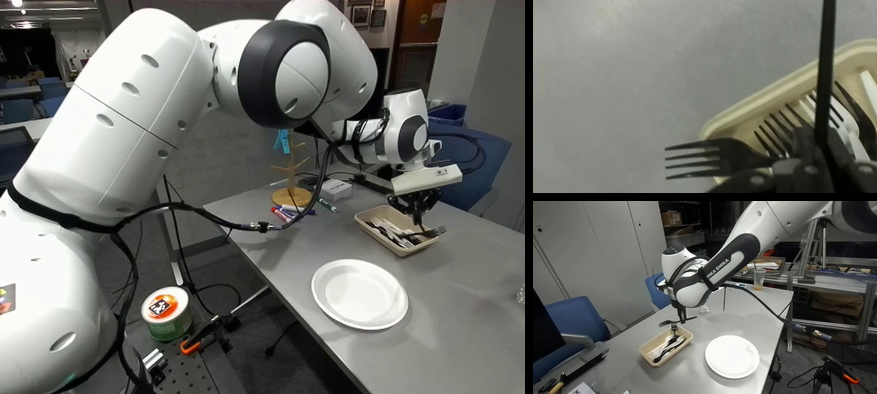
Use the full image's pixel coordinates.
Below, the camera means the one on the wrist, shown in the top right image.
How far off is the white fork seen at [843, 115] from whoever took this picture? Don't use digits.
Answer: two hundred forty-one millimetres
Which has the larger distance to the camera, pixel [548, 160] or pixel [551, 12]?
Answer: pixel [548, 160]
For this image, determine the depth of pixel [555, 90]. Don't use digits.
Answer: three hundred seventy-one millimetres
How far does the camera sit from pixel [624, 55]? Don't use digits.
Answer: three hundred thirty-one millimetres
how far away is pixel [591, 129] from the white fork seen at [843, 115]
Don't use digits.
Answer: two hundred thirty-three millimetres
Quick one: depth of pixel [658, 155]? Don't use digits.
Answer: three hundred fifty-three millimetres
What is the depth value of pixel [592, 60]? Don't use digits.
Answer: three hundred forty-five millimetres
